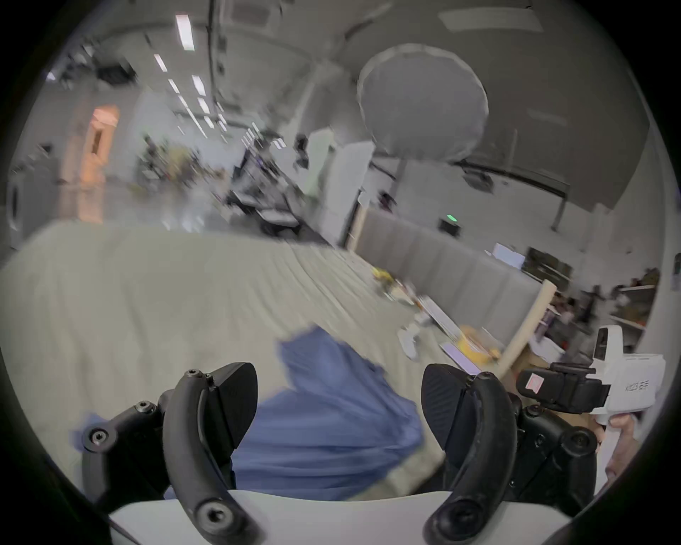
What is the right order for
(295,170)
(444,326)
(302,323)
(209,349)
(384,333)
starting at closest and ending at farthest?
(209,349) → (302,323) → (384,333) → (444,326) → (295,170)

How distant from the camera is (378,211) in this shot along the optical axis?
1212 millimetres

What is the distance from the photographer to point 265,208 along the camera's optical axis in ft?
9.748

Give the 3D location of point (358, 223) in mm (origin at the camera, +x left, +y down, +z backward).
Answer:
(-121, -347, -1358)

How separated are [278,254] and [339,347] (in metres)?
0.592

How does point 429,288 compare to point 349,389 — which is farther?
point 429,288

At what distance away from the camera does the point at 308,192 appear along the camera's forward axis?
3.688 meters

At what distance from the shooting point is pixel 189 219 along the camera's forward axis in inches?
97.18

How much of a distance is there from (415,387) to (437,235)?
733mm

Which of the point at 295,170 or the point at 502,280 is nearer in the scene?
the point at 502,280

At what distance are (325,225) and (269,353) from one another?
332.6 cm

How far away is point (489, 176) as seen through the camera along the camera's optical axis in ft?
15.215

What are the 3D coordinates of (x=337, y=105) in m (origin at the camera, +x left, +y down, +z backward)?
(0.117, -5.299, -4.928)

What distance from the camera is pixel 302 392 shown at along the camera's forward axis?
1.027 ft

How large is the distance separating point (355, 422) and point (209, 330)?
0.336 m

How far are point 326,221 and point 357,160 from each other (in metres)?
1.195

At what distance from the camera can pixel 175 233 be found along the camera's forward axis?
692 mm

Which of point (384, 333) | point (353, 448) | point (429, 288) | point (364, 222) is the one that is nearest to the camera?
point (353, 448)

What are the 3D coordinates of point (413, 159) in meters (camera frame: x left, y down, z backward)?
(-0.515, -0.816, -1.236)

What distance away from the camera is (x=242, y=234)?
261.8cm

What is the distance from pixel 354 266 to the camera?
1.128 meters

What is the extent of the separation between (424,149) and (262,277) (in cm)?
129.7

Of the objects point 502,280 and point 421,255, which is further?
point 421,255
